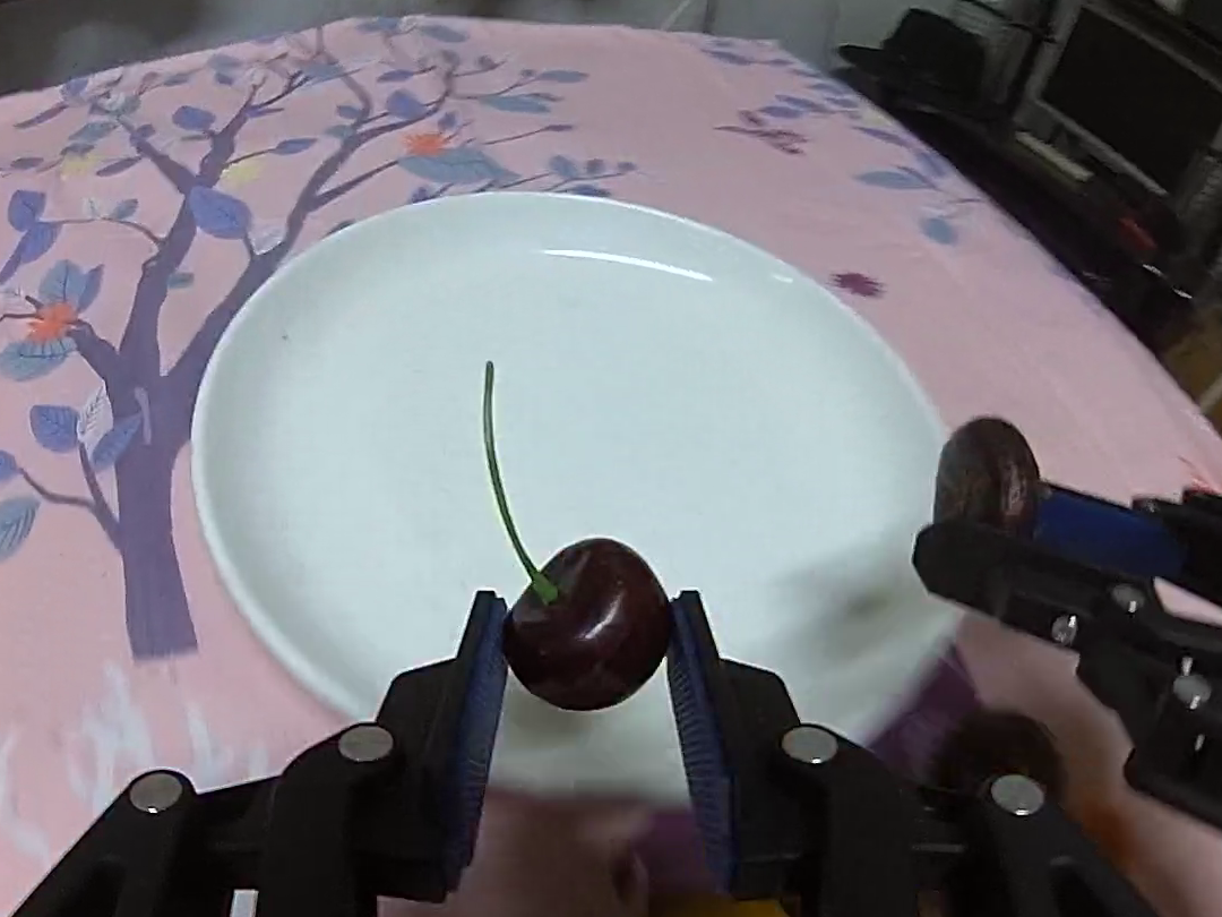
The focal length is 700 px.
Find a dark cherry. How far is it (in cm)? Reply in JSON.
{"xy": [584, 650], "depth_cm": 11.0}
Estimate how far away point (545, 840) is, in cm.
15.5
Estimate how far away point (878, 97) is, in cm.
111.8
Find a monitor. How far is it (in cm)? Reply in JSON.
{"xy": [1125, 93], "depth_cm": 95.2}
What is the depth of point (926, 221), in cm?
40.9
